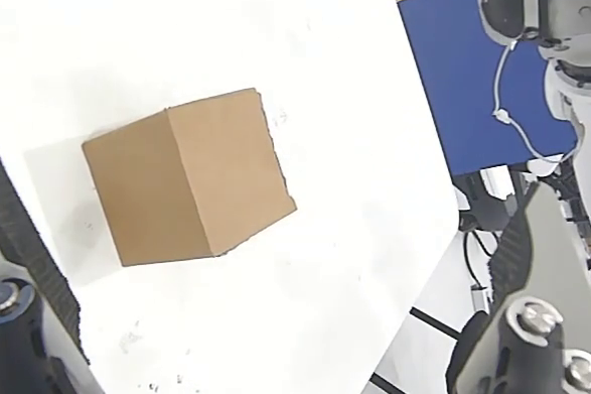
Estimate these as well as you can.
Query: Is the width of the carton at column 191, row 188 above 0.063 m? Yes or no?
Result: yes
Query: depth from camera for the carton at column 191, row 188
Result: about 25.6 cm
